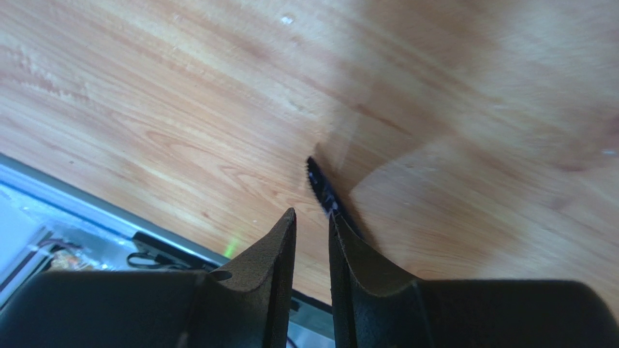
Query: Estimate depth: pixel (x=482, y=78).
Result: 82 mm from the camera.
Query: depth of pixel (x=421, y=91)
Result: Looks like 91 mm.
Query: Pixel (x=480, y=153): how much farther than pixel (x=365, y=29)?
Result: Around 20 mm deeper.
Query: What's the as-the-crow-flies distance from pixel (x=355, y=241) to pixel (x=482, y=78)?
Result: Looks like 60 mm.
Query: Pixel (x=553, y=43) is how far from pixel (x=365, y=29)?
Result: About 43 mm, straight-line.
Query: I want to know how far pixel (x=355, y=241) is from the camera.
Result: Approximately 102 mm.
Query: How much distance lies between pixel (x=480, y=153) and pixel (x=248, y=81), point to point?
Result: Close to 83 mm.
